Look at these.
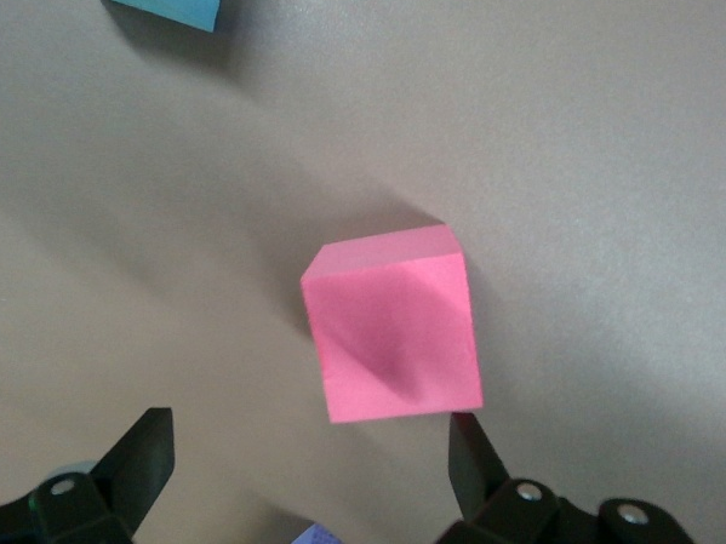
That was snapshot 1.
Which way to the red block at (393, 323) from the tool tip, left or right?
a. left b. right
b.
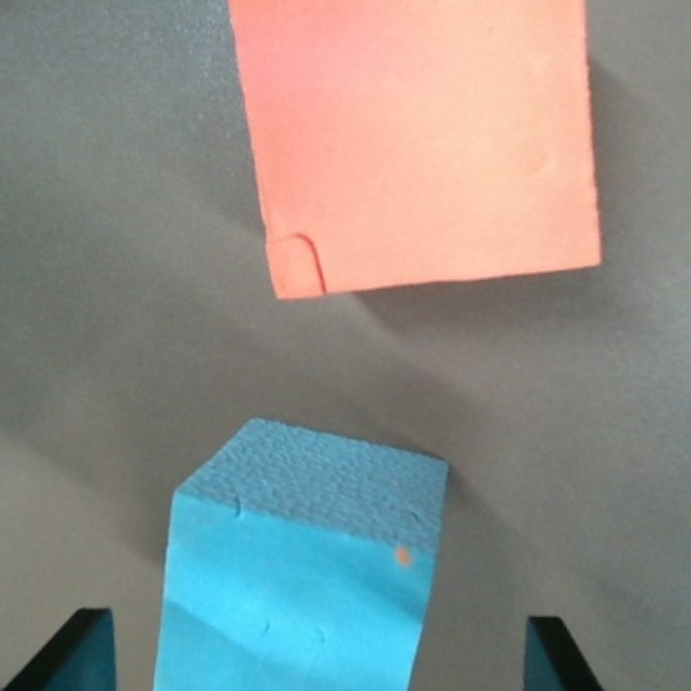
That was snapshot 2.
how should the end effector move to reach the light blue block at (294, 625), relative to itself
left by 0.5 centimetres / up by 1.1 centimetres / back by 1.1 centimetres
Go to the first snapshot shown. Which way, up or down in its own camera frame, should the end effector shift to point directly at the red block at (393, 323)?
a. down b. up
b.
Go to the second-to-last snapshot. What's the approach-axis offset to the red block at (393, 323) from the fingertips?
1.0 centimetres
